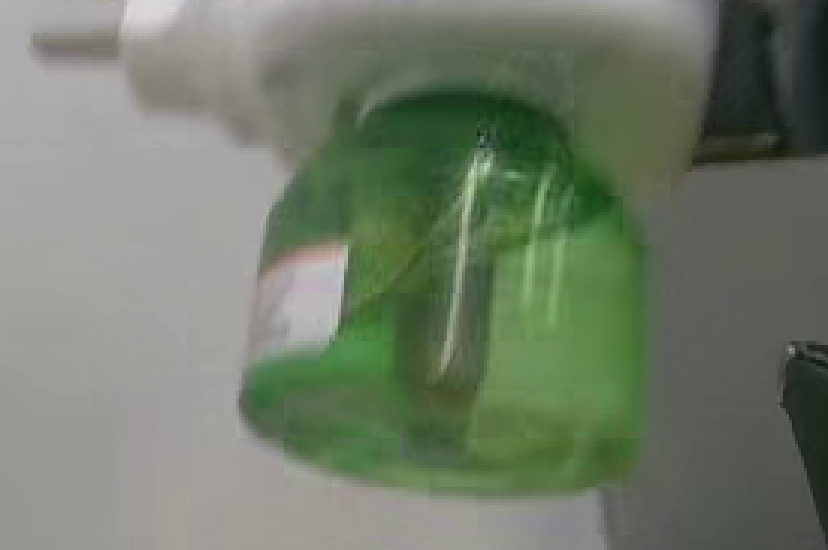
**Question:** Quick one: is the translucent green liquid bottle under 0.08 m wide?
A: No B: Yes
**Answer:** B

